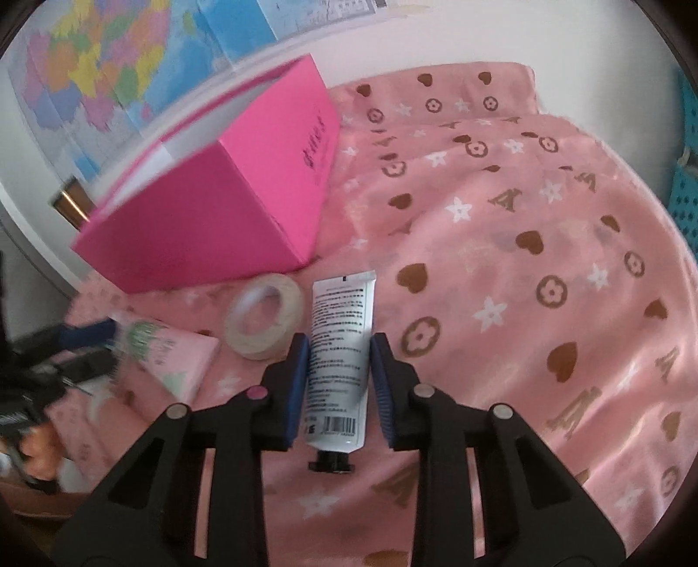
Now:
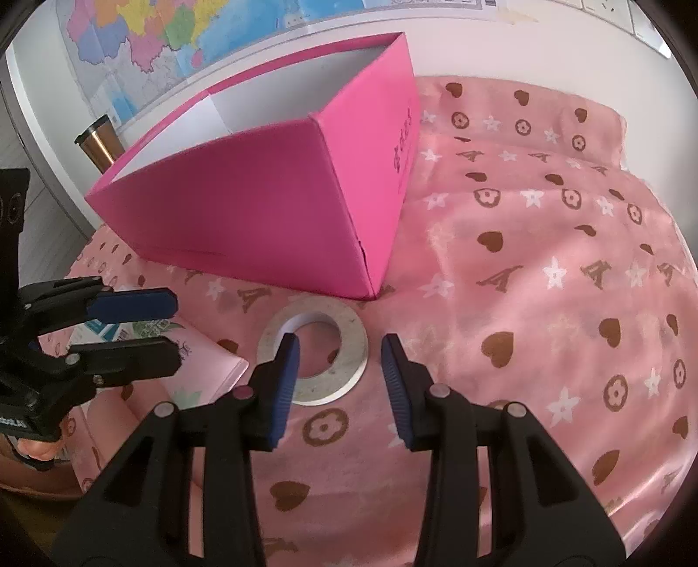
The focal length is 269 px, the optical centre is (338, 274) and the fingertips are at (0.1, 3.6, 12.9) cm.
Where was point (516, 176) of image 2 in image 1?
[424, 146]
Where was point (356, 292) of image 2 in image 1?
[289, 265]
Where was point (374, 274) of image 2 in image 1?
[300, 247]
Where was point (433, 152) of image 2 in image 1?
[352, 148]
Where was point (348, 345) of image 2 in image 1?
[287, 302]
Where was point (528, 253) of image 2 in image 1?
[431, 200]
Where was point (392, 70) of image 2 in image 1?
[293, 88]
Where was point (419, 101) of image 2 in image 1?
[334, 109]
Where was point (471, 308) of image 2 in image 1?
[379, 251]
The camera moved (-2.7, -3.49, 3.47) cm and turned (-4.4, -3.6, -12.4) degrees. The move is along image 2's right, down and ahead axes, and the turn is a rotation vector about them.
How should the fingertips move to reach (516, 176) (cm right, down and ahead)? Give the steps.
In image 1: (424, 146)
Lens distortion: too large to triangulate
Estimated depth ≈ 17.9 cm
Right of the camera ≈ 15.0 cm
Down from the camera ≈ -8.2 cm
Offset = (right, down, depth) − fingertips = (15.0, -8.2, 17.9) − (0.1, 3.6, 12.9) = (14.9, -11.8, 5.0) cm
Between the fingers? no
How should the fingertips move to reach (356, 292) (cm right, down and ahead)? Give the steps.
In image 1: (289, 265)
Lens distortion: small
Without the rotation = (289, 265) rotated by (4.4, 3.6, 12.4) degrees = (311, 236)
Shift in y = 236 − 292 = -56 px
Pixels from centre = 236 − 274 = -38 px
Depth = (focal length × move down − pixels from centre × move ahead) ÷ shift = (269 × (-3.49) − (-38) × 3.47) ÷ (-56) = (-938.81 − (-131.86)) ÷ (-56) = -806.95 ÷ (-56) = 14.4 cm
Right of the camera = (x − centre x) × depth ÷ focal length = (356 − 338) × 14.4 ÷ 269 = 1.0 cm
Down from the camera = (y − centre y) × depth ÷ focal length = (292 − 274) × 14.4 ÷ 269 = 1.0 cm
Offset = (right, down, depth) − fingertips = (1.0, 1.0, 14.4) − (0.1, 3.6, 12.9) = (0.9, -2.6, 1.5) cm
Between the fingers? no
